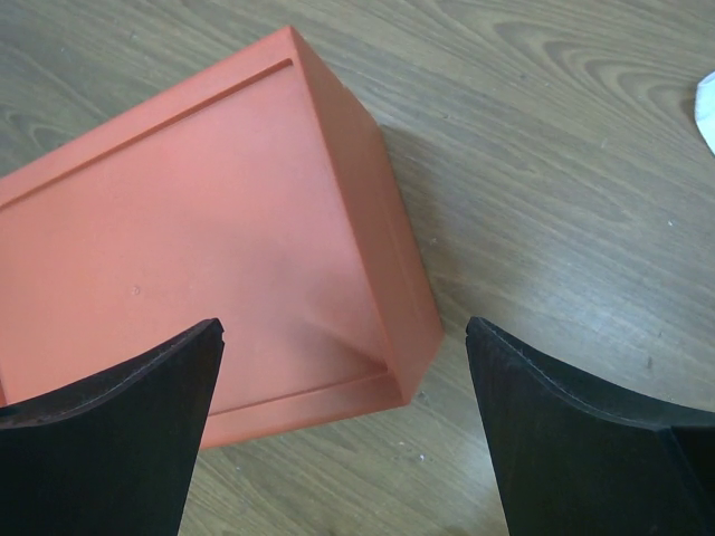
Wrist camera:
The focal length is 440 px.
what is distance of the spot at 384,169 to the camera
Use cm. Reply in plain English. Seen from the camera, the spot at 384,169 lies at a depth of 29 centimetres.
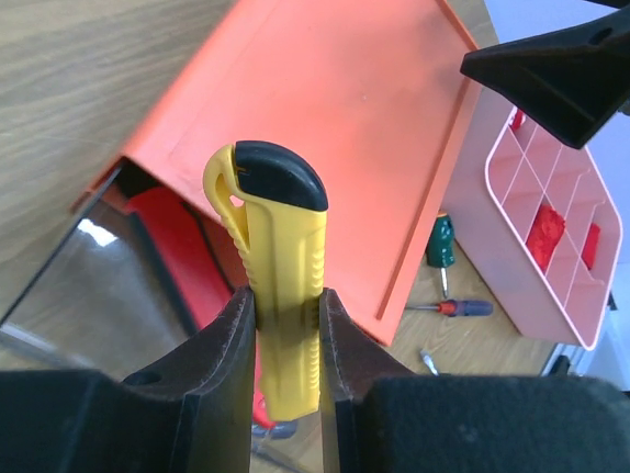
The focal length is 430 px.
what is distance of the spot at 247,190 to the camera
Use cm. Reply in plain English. Seen from the camera, the spot at 247,190 lies at a depth of 11 centimetres.
